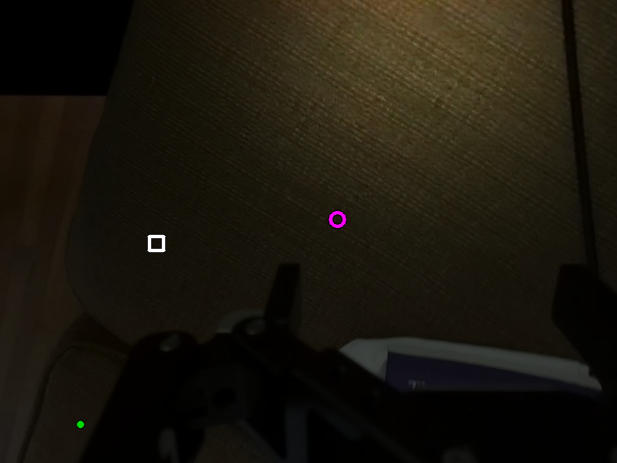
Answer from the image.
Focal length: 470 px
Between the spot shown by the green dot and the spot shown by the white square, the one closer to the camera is the spot shown by the white square.
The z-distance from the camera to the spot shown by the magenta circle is 0.37 m.
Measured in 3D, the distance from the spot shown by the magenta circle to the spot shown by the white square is 0.17 m.
